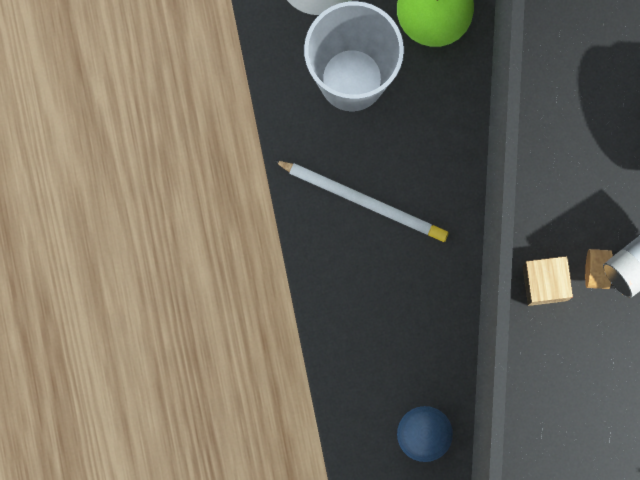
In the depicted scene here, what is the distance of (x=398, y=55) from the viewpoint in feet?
4.909

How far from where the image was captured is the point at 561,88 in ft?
5.233

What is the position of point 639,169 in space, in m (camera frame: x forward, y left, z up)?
(1.586, -0.253, 0.056)

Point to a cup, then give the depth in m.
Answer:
(353, 54), 1.598 m

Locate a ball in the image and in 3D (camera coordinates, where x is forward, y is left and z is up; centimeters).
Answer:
(424,434), at (152.0, -7.9, -14.8)

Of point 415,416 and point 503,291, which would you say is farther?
point 415,416

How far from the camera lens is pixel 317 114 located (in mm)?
1596

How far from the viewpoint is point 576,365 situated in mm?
1567

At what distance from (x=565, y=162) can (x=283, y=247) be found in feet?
0.767

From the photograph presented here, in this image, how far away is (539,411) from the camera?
156.2 cm

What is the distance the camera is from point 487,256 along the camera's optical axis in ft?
5.018

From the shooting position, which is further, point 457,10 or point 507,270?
point 457,10

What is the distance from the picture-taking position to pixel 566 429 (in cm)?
156.0

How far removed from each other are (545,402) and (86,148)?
40.93 inches

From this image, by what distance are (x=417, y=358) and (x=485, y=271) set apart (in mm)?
91

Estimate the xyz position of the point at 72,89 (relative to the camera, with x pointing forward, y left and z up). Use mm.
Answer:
(2471, 306, 186)

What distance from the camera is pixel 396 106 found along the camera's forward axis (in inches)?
62.85

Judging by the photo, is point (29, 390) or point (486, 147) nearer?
point (486, 147)

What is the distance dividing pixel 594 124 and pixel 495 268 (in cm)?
20.6
